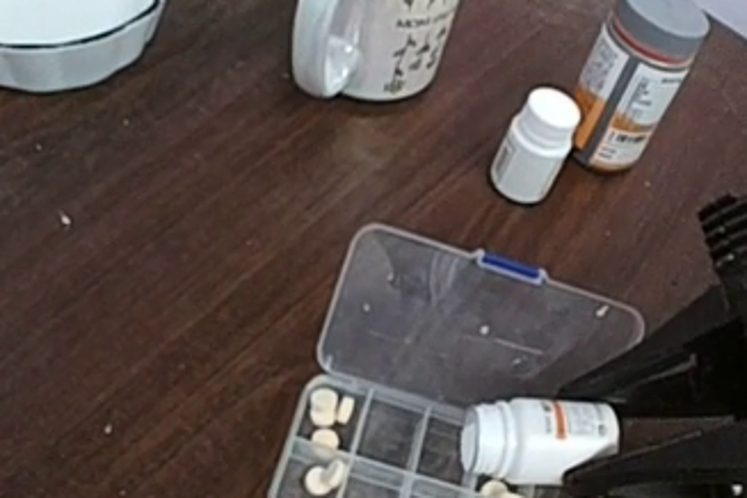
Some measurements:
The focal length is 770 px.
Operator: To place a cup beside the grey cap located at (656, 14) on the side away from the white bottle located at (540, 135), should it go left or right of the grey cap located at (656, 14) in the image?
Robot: right
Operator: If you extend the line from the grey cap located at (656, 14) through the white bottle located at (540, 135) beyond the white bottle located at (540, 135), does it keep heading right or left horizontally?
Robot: left
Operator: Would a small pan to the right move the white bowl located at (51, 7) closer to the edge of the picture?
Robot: yes
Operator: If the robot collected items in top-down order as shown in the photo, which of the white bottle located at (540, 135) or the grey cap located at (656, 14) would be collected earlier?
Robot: the grey cap
